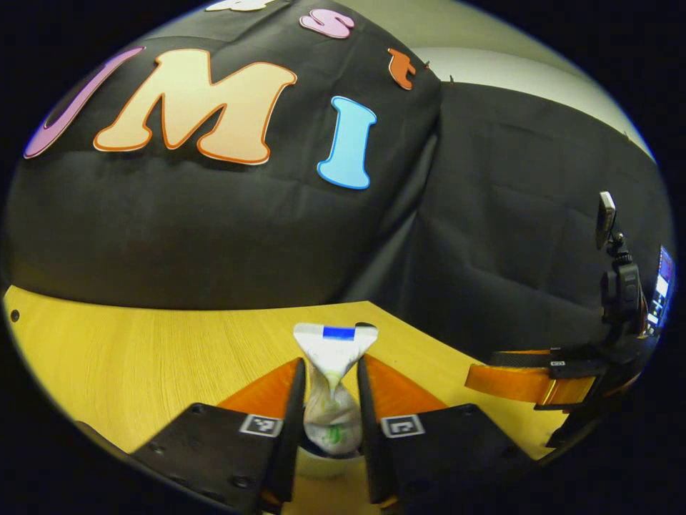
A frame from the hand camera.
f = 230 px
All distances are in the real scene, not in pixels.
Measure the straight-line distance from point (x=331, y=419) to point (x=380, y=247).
I get 61.2 cm.
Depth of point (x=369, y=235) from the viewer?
62.3 cm from the camera.
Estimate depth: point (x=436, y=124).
Approximately 68.8 cm.
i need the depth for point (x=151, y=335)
That's 24.7 cm.
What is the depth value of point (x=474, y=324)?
Roughly 59.8 cm from the viewpoint.
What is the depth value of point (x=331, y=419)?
Roughly 9.4 cm from the viewpoint.
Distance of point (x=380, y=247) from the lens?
About 68.0 cm.
